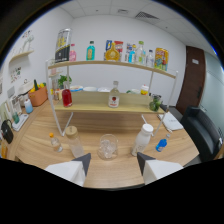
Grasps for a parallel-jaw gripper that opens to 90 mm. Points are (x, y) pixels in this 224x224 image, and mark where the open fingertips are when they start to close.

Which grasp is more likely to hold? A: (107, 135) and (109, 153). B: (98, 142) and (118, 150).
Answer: B

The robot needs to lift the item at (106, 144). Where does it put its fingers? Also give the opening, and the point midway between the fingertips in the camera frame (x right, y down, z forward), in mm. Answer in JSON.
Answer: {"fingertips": [[97, 146], [120, 148]], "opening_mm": 89, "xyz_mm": [-12, 130, 309]}

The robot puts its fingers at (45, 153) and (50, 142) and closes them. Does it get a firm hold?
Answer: No

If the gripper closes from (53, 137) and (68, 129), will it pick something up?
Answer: No

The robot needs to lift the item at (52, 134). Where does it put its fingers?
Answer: [[48, 141], [58, 138]]

